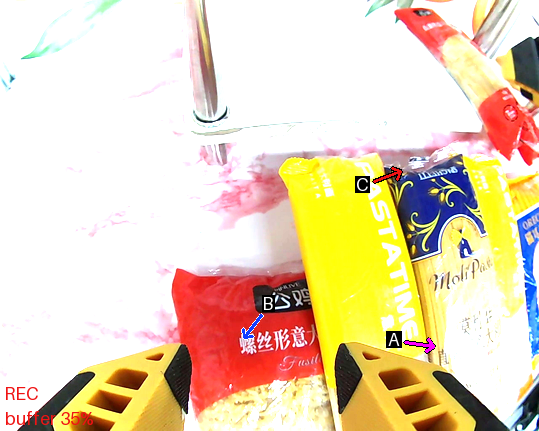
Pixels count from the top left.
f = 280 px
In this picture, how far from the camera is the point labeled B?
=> 168 mm
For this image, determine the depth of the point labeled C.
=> 190 mm
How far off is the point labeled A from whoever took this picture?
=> 157 mm
